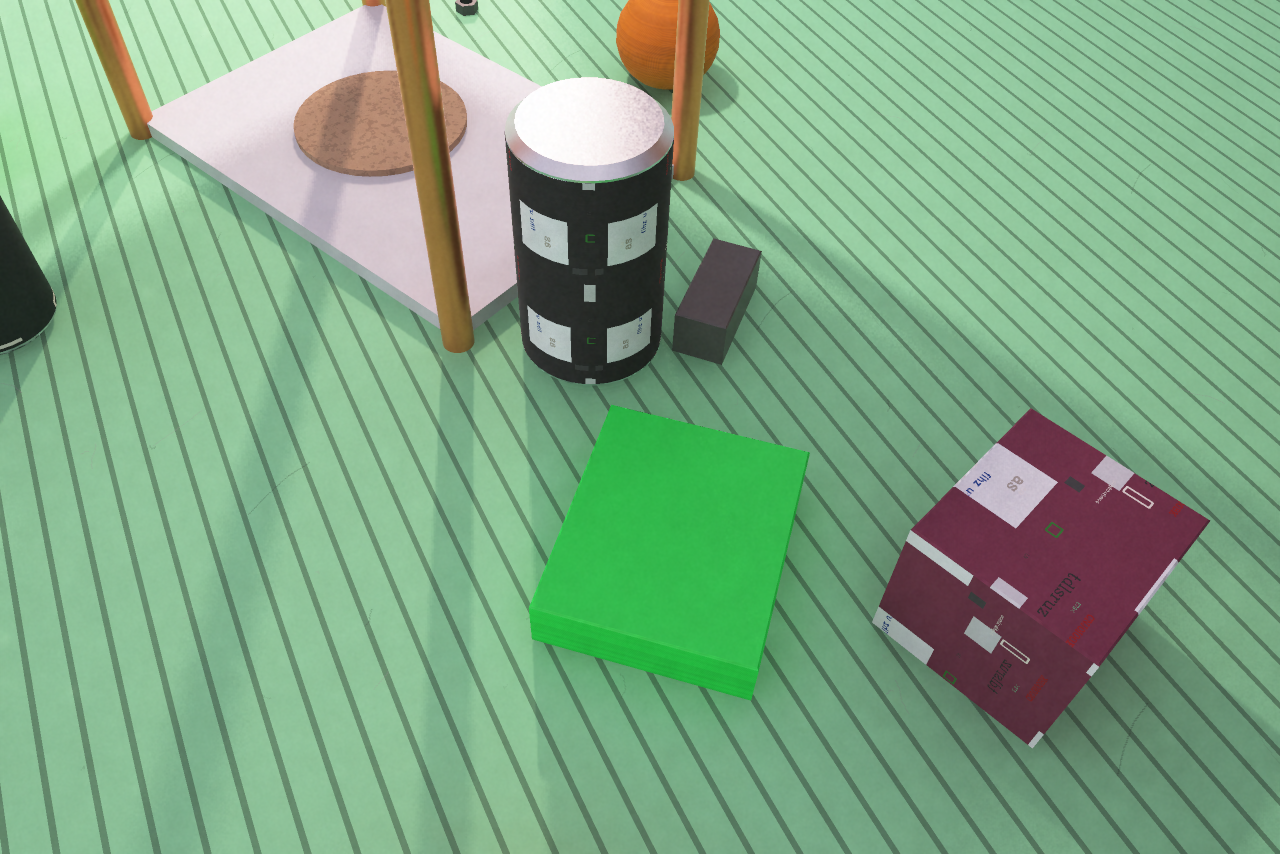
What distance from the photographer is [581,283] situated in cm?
42.4

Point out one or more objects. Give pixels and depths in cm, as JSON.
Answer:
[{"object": "nut", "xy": [466, 7], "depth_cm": 67.4}, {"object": "block", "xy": [716, 301], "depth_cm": 48.0}]

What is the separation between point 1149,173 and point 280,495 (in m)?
0.500

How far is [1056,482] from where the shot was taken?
1.207 ft

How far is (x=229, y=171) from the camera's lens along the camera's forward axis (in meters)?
0.554

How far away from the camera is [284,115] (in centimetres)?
58.8

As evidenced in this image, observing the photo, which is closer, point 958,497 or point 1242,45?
point 958,497

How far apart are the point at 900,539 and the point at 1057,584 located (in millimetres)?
93

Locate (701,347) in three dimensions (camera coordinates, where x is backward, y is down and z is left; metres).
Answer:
(-0.484, -0.037, -0.029)

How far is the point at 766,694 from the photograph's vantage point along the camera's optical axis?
0.385 m

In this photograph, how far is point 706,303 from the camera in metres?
0.479

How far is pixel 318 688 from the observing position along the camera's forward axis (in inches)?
14.99

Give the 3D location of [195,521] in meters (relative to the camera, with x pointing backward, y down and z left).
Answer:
(-0.425, 0.039, 0.182)

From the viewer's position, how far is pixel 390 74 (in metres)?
0.610

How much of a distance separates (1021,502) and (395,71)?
1.446 feet

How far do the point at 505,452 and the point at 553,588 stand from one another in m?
0.090

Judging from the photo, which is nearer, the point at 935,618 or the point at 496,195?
the point at 935,618

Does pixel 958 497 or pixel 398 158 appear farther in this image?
pixel 398 158
